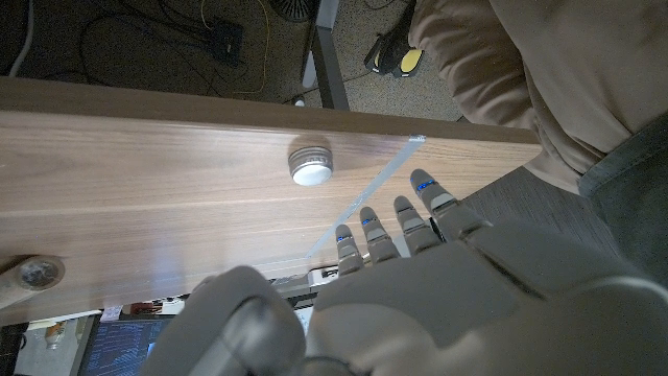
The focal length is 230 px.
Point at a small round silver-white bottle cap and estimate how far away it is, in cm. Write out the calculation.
Pixel: (311, 164)
Edge pixels: (289, 166), (332, 166)
Apparent span = 332 - 289 = 43 px
True span ≈ 3.6 cm
Distance from the camera = focal length · true span / apparent span = 230 · 3.6 / 43 = 19.3 cm
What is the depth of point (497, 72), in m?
0.713
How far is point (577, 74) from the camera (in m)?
0.401
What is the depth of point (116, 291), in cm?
50.0
